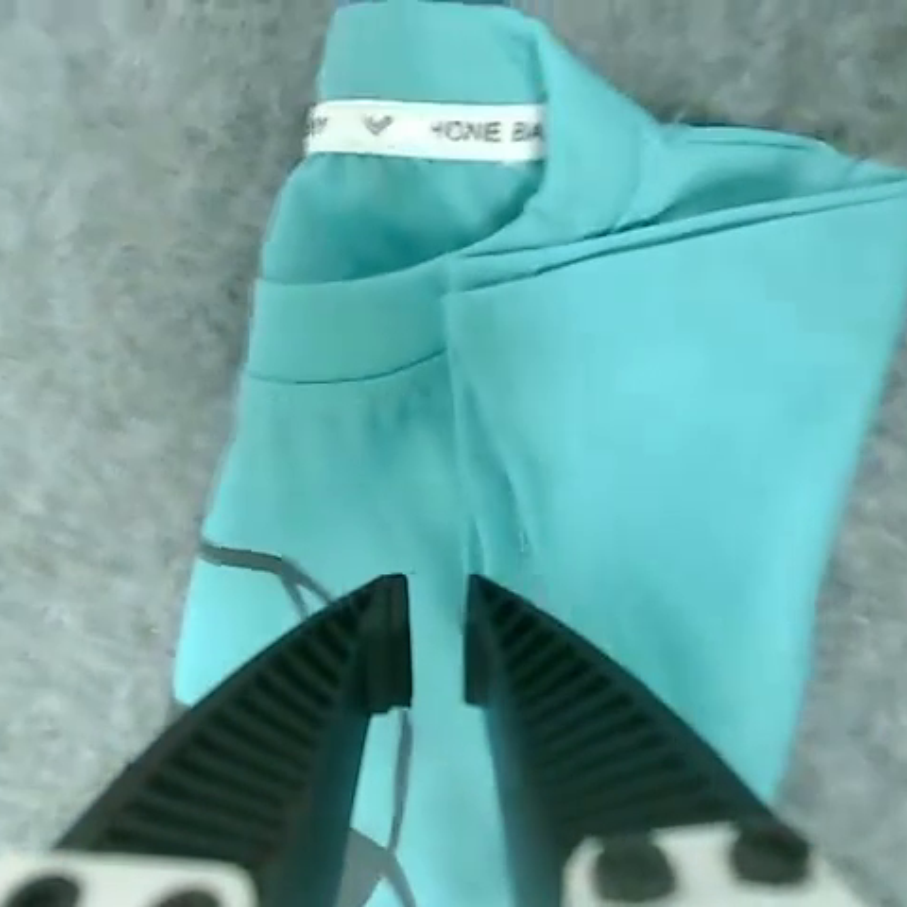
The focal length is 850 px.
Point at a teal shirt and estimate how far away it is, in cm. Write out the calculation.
Location: (579, 376)
Opposite edges: (239, 396), (828, 554)
Apparent size = sqrt((828 - 239)**2 + (554 - 396)**2) = 610 px
True size ~ 12.2 cm
Distance = focal length * true size / apparent size = 850 * 12.2 / 610 = 17.0 cm
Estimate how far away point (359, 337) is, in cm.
16.8
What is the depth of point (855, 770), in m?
0.181
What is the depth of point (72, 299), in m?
0.211
